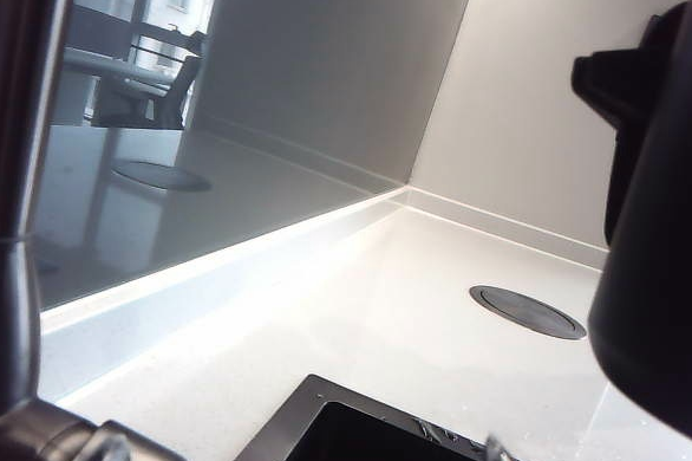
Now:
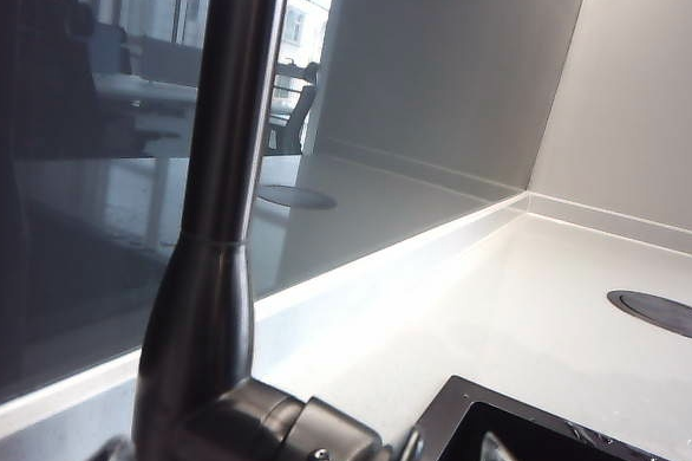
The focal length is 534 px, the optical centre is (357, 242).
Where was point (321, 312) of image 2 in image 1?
[172, 307]
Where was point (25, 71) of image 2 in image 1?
out of view
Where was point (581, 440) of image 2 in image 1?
[428, 437]
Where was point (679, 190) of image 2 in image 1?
[541, 194]
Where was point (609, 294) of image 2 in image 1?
[472, 289]
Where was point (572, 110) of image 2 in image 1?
[452, 111]
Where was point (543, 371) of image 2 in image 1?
[401, 367]
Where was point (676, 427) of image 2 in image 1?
[516, 420]
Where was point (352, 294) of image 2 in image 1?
[211, 287]
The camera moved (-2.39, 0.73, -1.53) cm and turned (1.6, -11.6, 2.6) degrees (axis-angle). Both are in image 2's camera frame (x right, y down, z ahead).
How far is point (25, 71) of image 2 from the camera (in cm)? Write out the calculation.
Same point in image 1: out of view, so can't triangulate
Depth ≈ 19.9 cm
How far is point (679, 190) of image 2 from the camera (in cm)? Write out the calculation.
Same point in image 1: (541, 194)
Lens distortion: small
With the camera's turn undone = (541, 194) rotated by (-1.6, 11.6, -2.6) degrees = (670, 193)
Disparity in x = 670 - 679 = -9 px, too small to triangulate
Depth ≈ 118.8 cm
